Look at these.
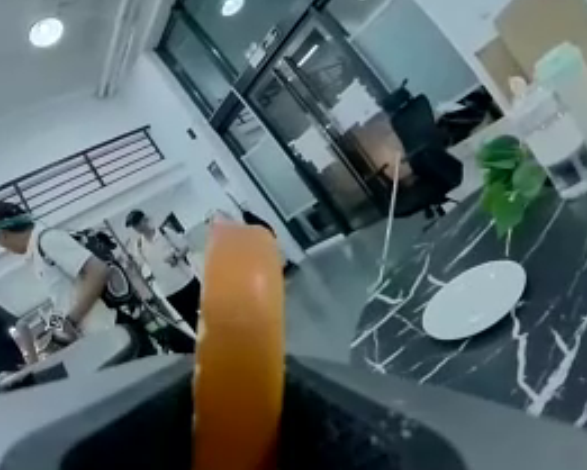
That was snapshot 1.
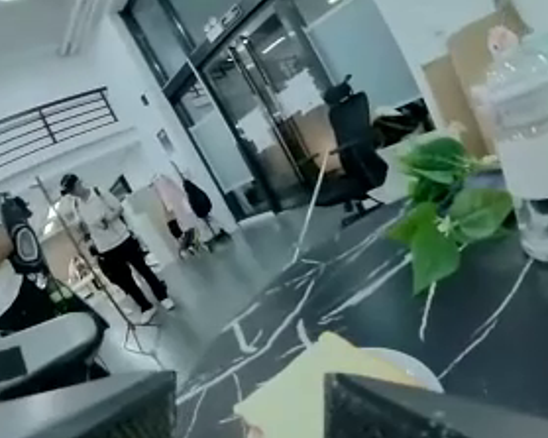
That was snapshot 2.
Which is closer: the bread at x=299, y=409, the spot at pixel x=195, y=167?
the bread at x=299, y=409
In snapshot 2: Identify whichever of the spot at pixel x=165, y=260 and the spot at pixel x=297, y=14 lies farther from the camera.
the spot at pixel x=165, y=260
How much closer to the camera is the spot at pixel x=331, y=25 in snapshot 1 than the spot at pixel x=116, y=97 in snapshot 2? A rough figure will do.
1.4 m
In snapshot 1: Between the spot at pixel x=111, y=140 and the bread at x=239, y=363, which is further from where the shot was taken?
the spot at pixel x=111, y=140
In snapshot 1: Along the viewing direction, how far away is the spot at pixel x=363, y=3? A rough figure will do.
roughly 3.2 m
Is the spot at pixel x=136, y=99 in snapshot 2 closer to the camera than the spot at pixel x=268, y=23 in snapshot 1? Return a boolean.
false
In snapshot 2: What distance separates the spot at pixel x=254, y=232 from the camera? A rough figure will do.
roughly 4.4 m
